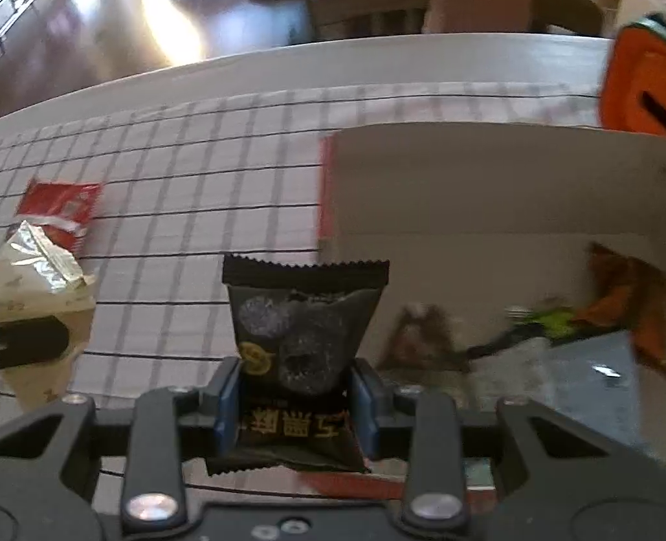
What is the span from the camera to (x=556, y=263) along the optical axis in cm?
35.1

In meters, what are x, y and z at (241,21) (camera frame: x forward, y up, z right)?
(2.171, 1.259, -0.448)

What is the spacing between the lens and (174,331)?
14.24 inches

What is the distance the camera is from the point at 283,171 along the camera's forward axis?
0.442 metres

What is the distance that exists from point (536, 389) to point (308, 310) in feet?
0.643

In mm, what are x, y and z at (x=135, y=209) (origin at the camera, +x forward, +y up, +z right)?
(438, 58, -191)

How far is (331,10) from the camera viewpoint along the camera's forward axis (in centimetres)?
66.4

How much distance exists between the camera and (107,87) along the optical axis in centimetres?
57.3

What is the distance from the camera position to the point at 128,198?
1.466 ft

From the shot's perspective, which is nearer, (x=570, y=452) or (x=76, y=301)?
(x=570, y=452)

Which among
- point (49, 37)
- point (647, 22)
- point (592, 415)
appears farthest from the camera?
point (49, 37)

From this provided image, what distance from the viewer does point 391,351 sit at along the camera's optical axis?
0.309m

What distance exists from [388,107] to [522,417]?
43.9 cm

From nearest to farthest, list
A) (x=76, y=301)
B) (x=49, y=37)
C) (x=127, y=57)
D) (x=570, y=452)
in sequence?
(x=570, y=452) < (x=76, y=301) < (x=127, y=57) < (x=49, y=37)

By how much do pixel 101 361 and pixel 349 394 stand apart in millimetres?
299

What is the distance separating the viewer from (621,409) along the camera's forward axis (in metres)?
0.242

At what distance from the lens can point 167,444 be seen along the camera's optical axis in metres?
0.072

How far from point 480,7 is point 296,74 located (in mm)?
341

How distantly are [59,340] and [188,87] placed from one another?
1.496 ft

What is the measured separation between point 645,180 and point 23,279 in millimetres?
394

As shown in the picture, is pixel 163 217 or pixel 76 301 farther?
pixel 163 217

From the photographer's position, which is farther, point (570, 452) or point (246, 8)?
point (246, 8)

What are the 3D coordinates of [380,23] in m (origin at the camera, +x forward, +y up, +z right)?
(0.703, 0.396, 0.082)
